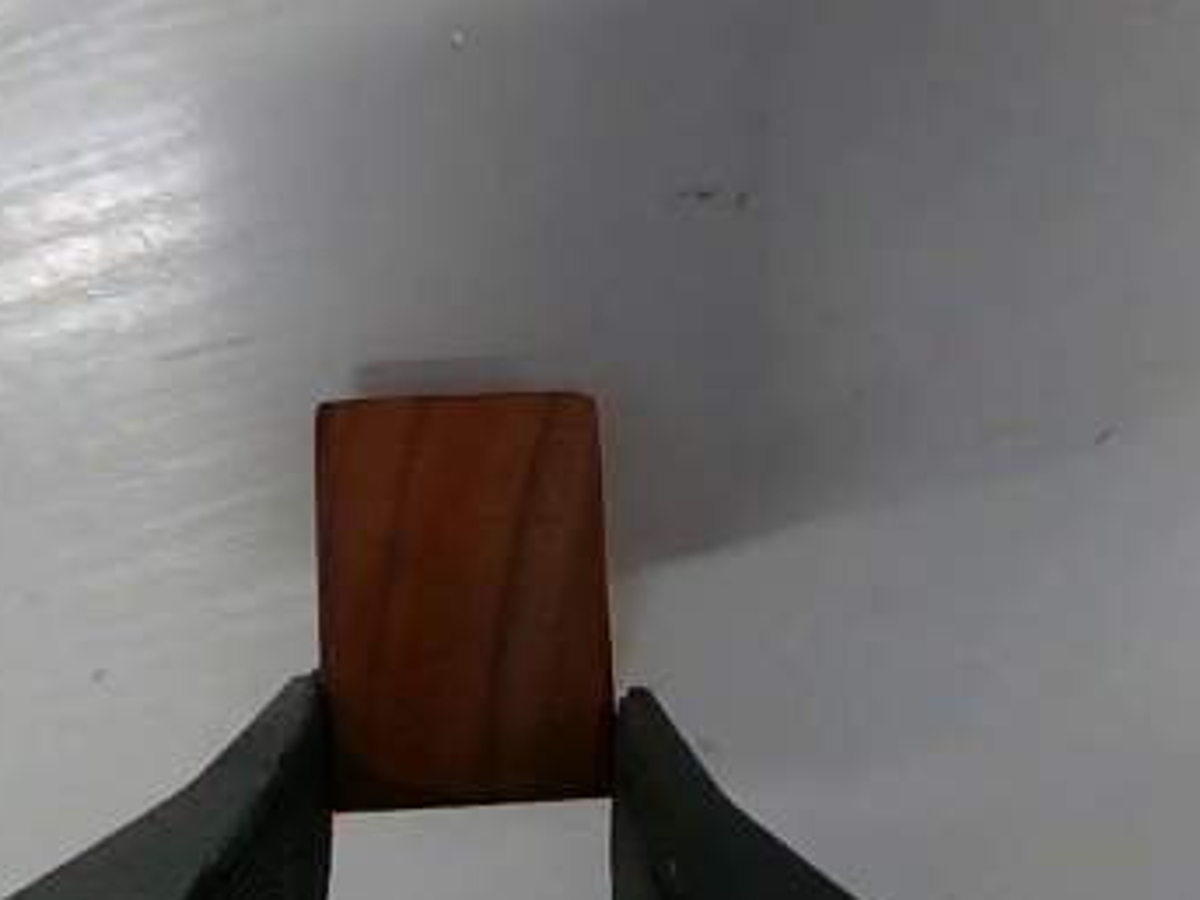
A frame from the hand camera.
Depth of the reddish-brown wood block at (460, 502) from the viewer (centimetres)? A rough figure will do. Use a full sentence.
From the lens, the reddish-brown wood block at (460, 502) is about 15 cm away.
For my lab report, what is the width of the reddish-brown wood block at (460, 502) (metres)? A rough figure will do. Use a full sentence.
The reddish-brown wood block at (460, 502) measures 0.03 m across.
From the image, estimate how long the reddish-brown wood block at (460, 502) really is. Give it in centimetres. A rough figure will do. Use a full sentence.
From one end to the other, the reddish-brown wood block at (460, 502) is roughly 4 cm.
